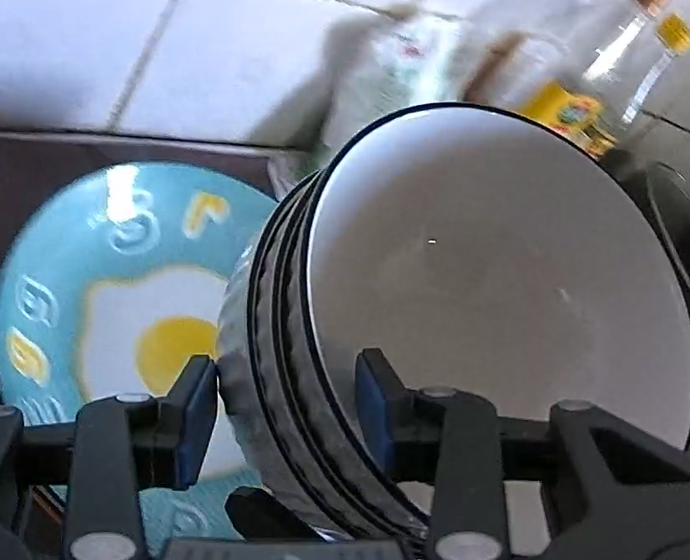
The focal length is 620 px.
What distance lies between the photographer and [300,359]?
130mm

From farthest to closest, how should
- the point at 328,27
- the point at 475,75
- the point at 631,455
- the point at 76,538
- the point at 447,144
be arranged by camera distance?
the point at 475,75 → the point at 328,27 → the point at 447,144 → the point at 631,455 → the point at 76,538

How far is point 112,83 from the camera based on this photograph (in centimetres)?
33.5

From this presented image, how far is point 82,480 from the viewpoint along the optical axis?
7.4 centimetres

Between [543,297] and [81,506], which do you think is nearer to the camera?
[81,506]

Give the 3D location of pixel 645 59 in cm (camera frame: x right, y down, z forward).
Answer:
(25.8, -17.9, 46.1)

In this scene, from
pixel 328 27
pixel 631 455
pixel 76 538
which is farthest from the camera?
pixel 328 27

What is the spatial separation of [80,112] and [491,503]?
34.9 cm

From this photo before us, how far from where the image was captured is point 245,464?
29.0 centimetres

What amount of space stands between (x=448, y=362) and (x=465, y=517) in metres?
0.124

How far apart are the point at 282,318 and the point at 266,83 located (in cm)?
29.0

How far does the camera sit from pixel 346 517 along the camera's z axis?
5.00 inches

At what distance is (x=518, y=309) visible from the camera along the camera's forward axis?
0.650 ft

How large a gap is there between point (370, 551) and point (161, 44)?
32.4cm

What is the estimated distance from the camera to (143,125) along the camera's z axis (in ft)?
1.246

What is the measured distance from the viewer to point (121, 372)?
274mm

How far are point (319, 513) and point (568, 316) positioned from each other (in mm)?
109

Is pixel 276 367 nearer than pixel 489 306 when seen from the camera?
Yes

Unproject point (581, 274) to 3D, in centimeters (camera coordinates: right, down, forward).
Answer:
(7.7, -0.1, 19.5)

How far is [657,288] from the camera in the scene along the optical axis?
0.602 feet

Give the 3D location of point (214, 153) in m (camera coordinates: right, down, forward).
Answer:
(-0.088, -0.086, 0.412)

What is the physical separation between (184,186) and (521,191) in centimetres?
19.1

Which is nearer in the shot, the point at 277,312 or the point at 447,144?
the point at 277,312
